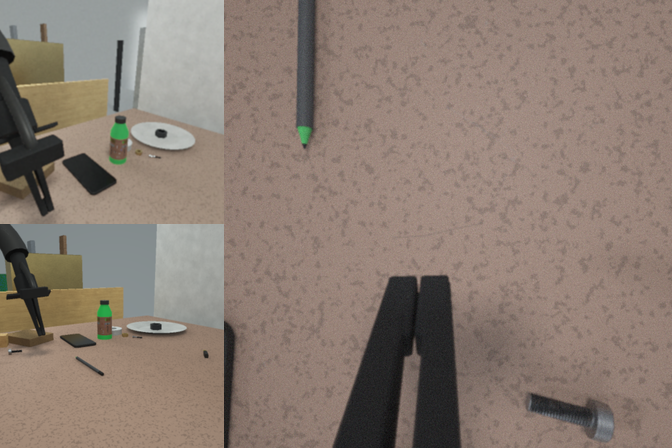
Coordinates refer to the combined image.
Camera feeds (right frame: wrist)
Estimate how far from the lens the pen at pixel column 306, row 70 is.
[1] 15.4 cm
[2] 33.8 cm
1
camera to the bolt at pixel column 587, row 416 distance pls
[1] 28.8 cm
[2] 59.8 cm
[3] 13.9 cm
3
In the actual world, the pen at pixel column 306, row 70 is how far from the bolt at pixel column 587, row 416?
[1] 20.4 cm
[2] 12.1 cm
1
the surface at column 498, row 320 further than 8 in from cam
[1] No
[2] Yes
1
